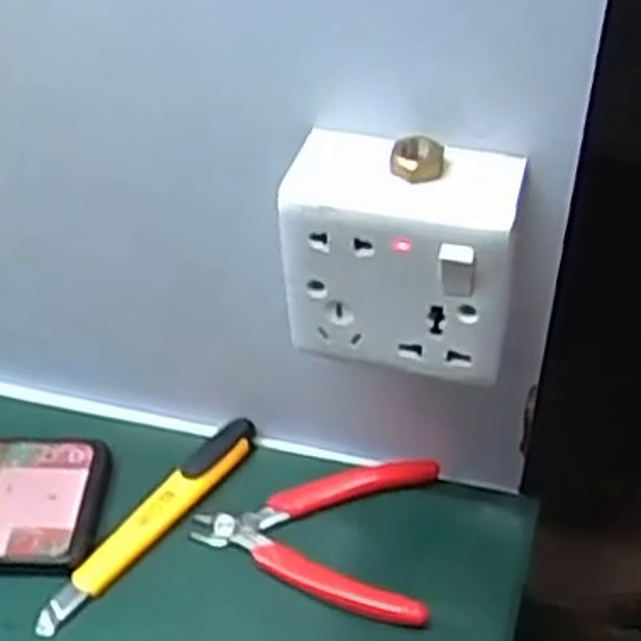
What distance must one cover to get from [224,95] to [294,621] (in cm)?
24.4

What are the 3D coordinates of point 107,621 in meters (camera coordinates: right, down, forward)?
(-0.100, 0.142, 0.472)

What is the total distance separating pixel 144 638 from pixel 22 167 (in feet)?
0.739

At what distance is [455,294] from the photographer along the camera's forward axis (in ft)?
1.230

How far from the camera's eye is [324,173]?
37.3 cm

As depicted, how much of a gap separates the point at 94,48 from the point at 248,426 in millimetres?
217

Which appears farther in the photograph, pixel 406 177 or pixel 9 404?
pixel 9 404

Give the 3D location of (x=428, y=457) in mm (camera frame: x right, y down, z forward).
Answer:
(56, 72, 522)

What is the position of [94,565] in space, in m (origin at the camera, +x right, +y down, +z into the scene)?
(-0.111, 0.120, 0.489)

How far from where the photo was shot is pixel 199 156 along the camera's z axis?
0.444 m

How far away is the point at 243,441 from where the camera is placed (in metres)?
0.534

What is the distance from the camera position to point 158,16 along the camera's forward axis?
15.49 inches

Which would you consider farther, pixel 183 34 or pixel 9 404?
pixel 9 404

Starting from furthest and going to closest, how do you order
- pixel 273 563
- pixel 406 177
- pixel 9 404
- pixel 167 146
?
pixel 9 404 → pixel 273 563 → pixel 167 146 → pixel 406 177

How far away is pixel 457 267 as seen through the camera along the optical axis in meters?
0.361

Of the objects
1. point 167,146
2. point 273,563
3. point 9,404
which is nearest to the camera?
point 167,146

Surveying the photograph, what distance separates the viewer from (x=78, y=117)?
0.439 meters

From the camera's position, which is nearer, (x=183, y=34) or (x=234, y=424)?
(x=183, y=34)

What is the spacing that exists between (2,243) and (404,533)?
0.243 meters

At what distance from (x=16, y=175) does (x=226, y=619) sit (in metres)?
0.229

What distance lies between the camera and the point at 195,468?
20.50 inches

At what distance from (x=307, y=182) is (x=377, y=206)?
27 millimetres

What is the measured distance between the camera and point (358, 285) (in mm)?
387
